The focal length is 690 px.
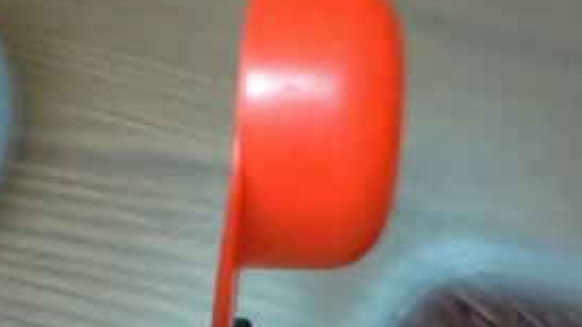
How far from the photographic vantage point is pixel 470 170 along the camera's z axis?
308 millimetres

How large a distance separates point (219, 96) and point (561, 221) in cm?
16.1

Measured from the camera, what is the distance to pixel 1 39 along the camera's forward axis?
348 mm

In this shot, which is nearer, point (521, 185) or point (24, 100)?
point (521, 185)

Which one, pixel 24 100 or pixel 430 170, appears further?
pixel 24 100

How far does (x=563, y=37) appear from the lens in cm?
32.0

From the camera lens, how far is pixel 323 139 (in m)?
0.116

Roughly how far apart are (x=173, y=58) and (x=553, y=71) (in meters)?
0.177

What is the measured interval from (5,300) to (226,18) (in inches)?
6.72

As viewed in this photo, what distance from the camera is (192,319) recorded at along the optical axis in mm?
301

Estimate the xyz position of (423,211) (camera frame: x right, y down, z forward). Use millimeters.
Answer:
(57, 21, 305)

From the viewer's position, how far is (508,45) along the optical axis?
322mm

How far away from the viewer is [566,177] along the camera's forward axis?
0.995 ft

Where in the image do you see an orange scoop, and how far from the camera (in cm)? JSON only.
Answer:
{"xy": [315, 117], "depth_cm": 11.6}

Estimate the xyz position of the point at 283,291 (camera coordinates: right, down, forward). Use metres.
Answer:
(-0.004, 0.056, 0.302)

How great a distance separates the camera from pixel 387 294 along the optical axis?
297 millimetres

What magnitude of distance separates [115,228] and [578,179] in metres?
0.205
